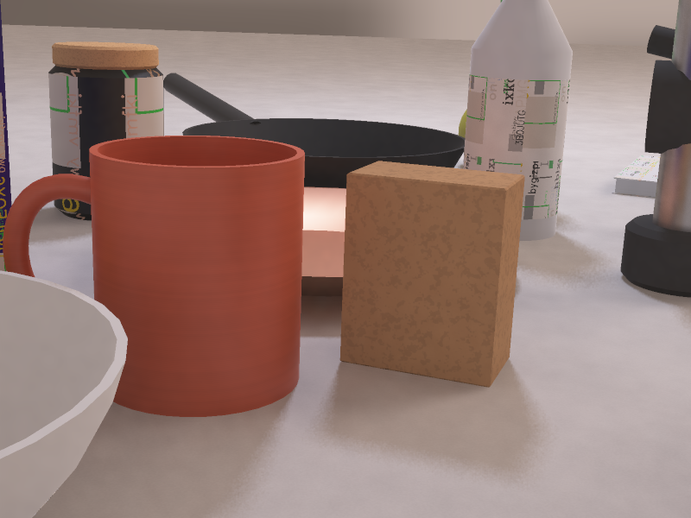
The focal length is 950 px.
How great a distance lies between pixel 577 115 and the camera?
4.853 ft

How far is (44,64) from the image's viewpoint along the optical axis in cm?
213.2

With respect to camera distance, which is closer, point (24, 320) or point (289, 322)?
point (24, 320)

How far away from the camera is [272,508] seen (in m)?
0.296

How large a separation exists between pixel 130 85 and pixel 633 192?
17.44 inches

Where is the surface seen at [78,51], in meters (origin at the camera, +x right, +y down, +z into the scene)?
(-0.177, -0.138, 0.633)

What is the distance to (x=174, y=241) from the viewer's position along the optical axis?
0.340 m

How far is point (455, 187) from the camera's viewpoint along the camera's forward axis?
0.381 metres

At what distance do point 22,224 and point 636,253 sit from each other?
1.117 ft

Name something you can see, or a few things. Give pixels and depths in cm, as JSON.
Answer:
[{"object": "box", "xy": [430, 269], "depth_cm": 39.3}, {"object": "mug", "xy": [190, 265], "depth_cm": 34.3}, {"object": "jar", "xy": [100, 104], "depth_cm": 63.8}]

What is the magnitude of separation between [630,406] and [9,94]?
51.03 inches

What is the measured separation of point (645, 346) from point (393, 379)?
0.133m

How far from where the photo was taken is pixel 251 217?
346 millimetres

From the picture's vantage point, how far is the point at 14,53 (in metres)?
2.455

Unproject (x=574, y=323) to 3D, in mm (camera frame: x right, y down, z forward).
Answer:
(116, 33, 483)

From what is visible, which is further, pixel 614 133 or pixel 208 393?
pixel 614 133

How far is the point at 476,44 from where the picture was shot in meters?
0.646

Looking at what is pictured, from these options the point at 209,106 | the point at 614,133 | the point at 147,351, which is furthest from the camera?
the point at 614,133
